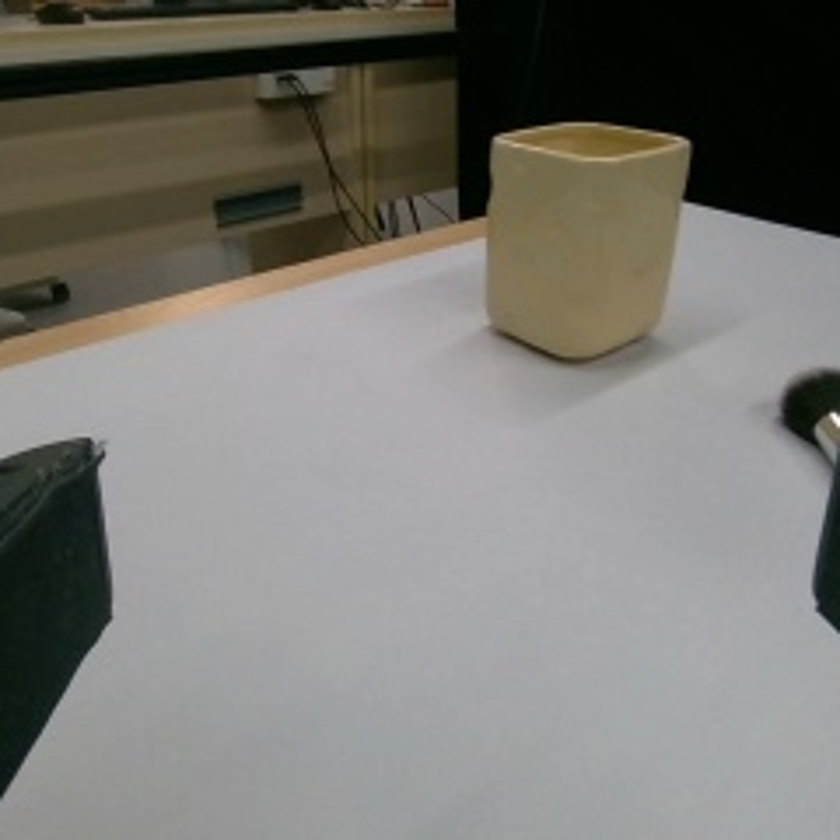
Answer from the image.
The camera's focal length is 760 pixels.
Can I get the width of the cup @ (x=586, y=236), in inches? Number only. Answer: 4
